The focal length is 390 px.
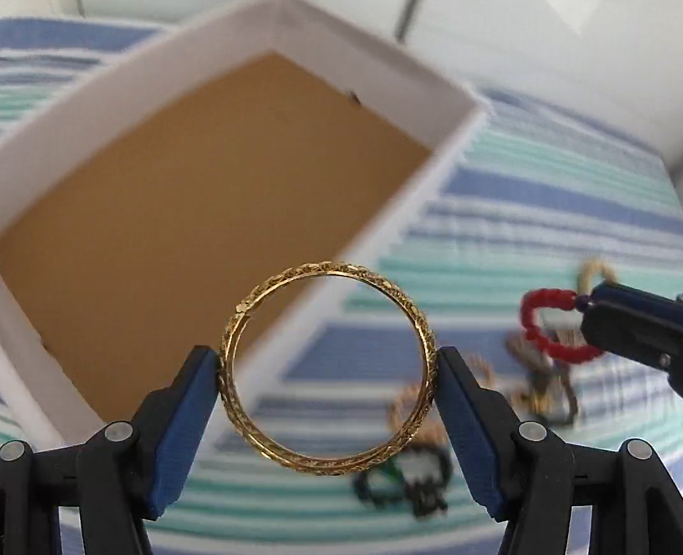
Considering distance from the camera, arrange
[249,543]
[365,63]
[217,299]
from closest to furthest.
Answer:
[249,543]
[217,299]
[365,63]

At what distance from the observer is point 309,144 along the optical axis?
1.382 feet

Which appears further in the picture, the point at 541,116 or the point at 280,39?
the point at 541,116

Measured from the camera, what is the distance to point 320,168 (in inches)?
16.13

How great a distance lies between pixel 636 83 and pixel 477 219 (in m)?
0.492

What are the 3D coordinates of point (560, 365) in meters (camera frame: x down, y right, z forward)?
(0.098, 0.237, 0.371)

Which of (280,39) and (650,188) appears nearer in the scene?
(280,39)

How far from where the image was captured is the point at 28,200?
30.6cm

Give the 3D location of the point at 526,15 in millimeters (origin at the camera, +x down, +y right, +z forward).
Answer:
(-378, 280, 435)

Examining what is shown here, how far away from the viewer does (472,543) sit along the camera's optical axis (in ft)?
0.918

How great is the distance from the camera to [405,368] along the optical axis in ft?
1.113

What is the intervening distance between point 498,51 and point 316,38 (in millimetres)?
291

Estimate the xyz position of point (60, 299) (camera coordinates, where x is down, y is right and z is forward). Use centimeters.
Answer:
(2.4, -25.2, 28.8)

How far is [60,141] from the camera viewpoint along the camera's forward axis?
297mm

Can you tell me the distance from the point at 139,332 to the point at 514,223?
16.61 inches

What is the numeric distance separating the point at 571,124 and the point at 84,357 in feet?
2.579

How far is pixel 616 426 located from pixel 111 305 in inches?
21.40

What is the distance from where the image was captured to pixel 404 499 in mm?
290

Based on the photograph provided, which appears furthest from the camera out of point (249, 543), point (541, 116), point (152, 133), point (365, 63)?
point (541, 116)

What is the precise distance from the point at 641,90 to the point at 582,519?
2.333ft

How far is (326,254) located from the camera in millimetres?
366

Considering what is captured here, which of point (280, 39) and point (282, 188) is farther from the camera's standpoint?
point (280, 39)

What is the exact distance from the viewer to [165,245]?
0.333m
